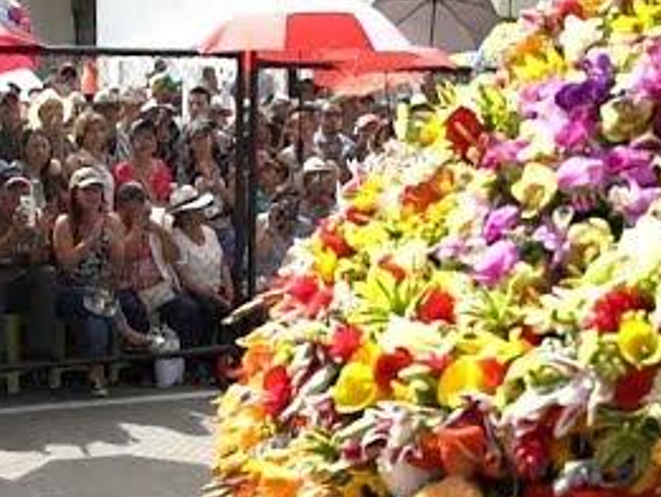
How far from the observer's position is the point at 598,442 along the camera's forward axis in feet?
8.21

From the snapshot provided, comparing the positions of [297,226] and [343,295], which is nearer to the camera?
[343,295]

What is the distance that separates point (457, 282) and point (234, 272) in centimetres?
715

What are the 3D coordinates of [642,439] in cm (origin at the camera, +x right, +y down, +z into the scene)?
(49, 30, 245)

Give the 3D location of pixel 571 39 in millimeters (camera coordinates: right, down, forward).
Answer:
(496, -432, 3249)

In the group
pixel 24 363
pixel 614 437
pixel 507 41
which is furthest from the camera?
pixel 24 363

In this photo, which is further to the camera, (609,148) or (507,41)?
(507,41)

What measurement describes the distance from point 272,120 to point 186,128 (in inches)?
43.8

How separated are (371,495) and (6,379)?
7.06 meters

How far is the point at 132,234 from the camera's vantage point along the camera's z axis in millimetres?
9682

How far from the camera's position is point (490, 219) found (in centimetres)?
307

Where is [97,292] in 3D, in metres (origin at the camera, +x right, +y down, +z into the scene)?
(-1.37, 0.26, 9.48)

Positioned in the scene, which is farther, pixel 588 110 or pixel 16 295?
pixel 16 295

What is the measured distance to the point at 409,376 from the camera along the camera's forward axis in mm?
2749

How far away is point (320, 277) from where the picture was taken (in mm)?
3409

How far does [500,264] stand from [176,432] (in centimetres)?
594

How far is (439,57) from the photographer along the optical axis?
11.7 meters

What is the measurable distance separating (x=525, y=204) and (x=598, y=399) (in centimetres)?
64

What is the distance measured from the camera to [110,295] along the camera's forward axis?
9.53 meters

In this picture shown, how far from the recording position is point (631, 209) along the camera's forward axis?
2801 mm

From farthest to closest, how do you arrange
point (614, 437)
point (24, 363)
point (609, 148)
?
point (24, 363), point (609, 148), point (614, 437)

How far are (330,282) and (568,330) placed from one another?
33.1 inches

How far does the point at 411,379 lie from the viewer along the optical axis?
274 centimetres
